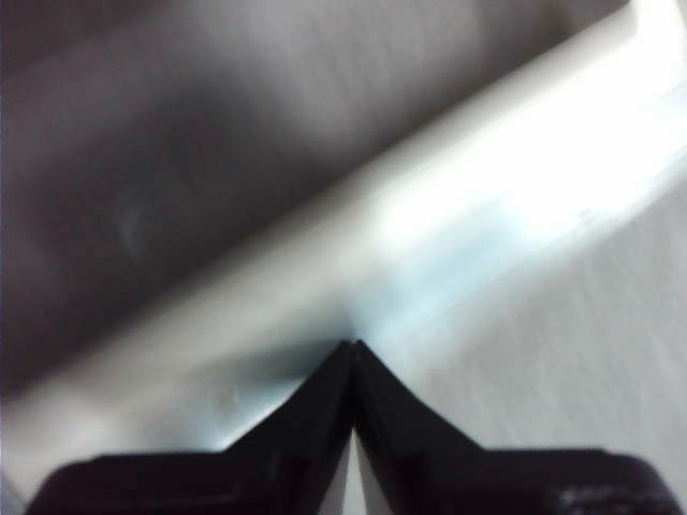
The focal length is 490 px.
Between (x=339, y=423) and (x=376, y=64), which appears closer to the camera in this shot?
(x=339, y=423)

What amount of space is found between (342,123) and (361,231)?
4.0cm

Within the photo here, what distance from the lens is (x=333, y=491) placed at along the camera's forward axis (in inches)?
3.75

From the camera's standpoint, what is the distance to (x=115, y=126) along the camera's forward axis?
16.1 cm

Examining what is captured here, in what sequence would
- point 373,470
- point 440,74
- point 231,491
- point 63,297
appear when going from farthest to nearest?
point 440,74 > point 63,297 > point 373,470 > point 231,491

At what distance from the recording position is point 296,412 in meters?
0.09

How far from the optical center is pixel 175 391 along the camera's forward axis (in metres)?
0.17

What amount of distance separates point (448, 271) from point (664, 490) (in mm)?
135

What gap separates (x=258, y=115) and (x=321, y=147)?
2.5cm

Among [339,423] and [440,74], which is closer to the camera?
[339,423]

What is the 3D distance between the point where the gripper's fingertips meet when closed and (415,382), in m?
0.07

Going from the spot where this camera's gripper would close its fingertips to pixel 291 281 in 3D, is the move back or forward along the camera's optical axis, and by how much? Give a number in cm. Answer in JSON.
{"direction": "forward", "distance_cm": 5.0}

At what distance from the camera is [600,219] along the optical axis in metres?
0.20

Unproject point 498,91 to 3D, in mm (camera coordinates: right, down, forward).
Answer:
(57, -64, 189)

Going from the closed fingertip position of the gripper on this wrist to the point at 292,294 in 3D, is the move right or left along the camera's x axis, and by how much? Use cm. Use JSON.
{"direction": "left", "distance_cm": 2.2}

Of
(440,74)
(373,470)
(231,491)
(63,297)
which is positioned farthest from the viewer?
(440,74)

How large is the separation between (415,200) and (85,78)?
11.8cm

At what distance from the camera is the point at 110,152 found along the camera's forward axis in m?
0.16

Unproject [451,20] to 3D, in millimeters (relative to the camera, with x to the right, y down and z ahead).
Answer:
(37, -89, 184)

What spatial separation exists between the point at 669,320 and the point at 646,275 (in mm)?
23

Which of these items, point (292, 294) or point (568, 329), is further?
point (568, 329)

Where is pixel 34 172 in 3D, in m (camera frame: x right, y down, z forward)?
(-0.101, -0.028, 0.157)

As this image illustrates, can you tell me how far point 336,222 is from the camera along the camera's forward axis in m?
0.18

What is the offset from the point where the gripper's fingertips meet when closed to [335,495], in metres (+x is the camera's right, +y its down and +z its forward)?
(-0.004, 0.018, -0.024)

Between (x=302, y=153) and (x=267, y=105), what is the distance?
2.0 centimetres

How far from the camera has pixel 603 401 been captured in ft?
0.68

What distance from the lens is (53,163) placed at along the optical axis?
0.517 ft
